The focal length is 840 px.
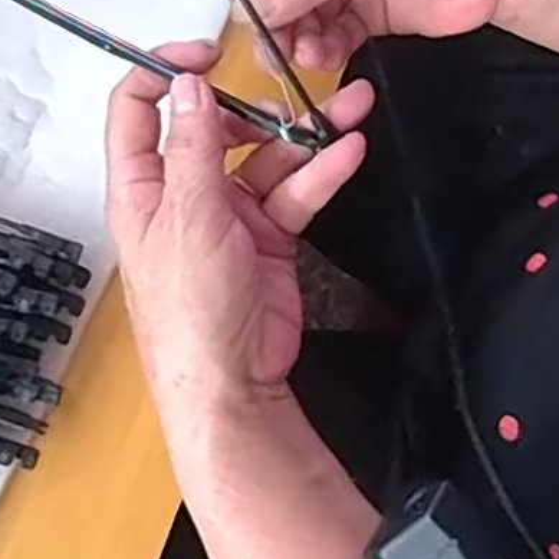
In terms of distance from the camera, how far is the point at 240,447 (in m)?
0.307

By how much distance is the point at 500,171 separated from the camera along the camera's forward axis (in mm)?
470

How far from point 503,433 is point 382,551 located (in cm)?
10.0

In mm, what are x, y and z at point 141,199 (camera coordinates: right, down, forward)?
(-53, -31, 318)

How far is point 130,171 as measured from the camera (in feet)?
1.058

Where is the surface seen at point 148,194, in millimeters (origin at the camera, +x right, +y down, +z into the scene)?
(-50, -33, 319)

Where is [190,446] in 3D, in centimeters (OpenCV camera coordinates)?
(-3.2, 5.8, 30.7)

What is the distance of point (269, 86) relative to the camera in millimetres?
332

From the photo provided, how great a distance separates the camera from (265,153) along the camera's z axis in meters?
0.346

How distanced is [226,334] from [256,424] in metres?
0.036

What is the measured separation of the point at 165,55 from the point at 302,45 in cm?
5.5

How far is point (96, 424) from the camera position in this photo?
37.2 cm

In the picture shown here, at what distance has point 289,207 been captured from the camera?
334 millimetres

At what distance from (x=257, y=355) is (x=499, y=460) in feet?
0.403

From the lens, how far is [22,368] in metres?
0.347

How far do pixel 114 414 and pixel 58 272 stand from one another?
67 millimetres

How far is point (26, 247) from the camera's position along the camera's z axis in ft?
1.162

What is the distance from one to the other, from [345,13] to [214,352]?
6.70 inches
